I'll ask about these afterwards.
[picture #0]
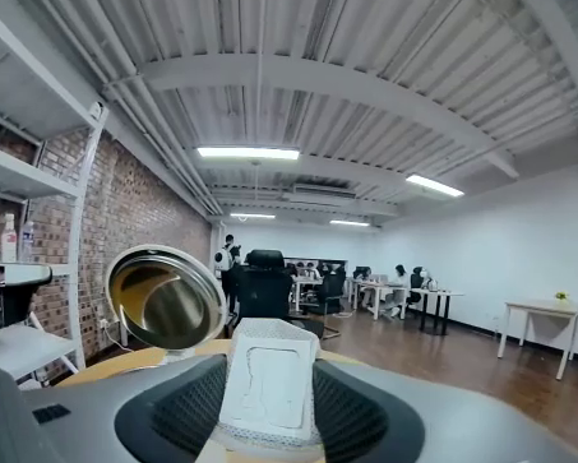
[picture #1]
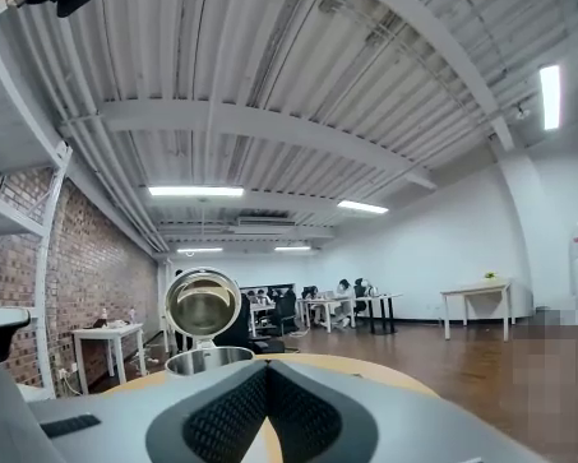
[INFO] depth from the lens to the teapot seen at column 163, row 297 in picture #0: 0.5 ft
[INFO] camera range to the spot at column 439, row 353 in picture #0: 5.8 ft
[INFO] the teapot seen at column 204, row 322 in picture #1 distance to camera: 0.9 ft
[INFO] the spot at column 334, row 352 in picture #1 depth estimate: 8.1 ft
